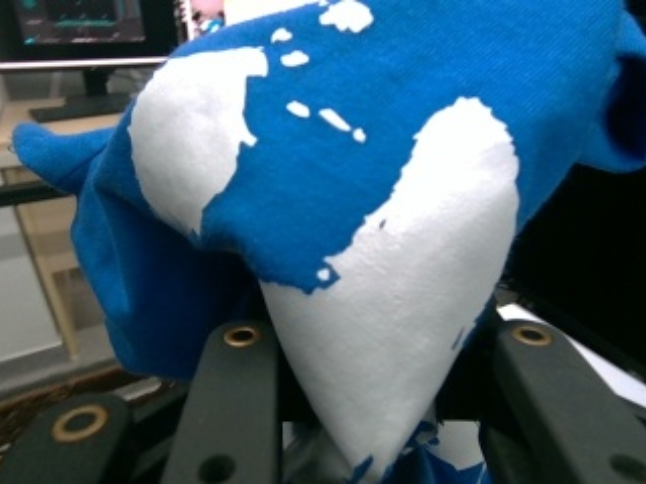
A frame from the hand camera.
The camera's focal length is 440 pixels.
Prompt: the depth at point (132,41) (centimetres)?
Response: 143

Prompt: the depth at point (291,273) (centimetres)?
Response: 6

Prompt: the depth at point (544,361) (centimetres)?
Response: 7

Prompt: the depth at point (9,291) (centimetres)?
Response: 138

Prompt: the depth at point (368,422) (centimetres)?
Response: 7

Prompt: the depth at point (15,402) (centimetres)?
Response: 39

